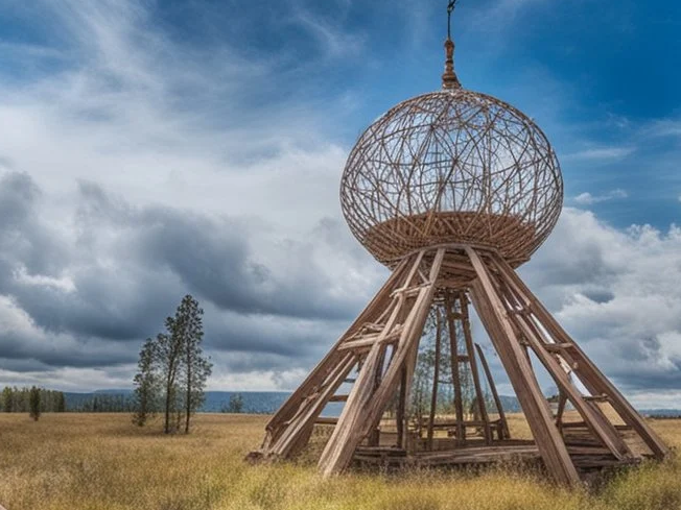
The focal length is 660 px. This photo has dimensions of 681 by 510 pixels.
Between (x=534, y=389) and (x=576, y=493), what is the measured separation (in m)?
2.05

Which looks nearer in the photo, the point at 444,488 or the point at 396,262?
the point at 444,488

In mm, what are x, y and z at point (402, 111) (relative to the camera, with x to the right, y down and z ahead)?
(1247, -2795, 12865)

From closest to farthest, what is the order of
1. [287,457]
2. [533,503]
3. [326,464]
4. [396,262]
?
[533,503]
[326,464]
[287,457]
[396,262]

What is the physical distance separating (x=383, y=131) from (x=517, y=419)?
29831mm

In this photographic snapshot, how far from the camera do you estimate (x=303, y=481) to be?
918cm

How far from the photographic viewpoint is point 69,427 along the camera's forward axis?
29.2 metres

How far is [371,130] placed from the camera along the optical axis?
13162 mm

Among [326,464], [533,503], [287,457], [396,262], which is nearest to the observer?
[533,503]

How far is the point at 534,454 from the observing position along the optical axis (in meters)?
11.2

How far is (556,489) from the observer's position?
356 inches

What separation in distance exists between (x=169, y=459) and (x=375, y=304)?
17.4ft

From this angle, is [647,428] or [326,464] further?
[647,428]

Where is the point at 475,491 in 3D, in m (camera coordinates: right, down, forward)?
(1.78, 3.09, 8.32)

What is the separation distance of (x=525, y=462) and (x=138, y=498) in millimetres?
6413

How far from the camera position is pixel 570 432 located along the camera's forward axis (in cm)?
1313

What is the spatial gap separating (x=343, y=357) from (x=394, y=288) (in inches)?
69.3

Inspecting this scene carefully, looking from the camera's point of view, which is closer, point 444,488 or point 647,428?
point 444,488

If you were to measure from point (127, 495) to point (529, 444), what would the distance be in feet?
26.2

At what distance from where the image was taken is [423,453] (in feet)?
37.7

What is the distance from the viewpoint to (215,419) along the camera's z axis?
46.1 m

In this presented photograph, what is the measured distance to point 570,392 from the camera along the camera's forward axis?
437 inches

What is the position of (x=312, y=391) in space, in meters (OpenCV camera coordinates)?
(-0.53, 2.79, 13.28)
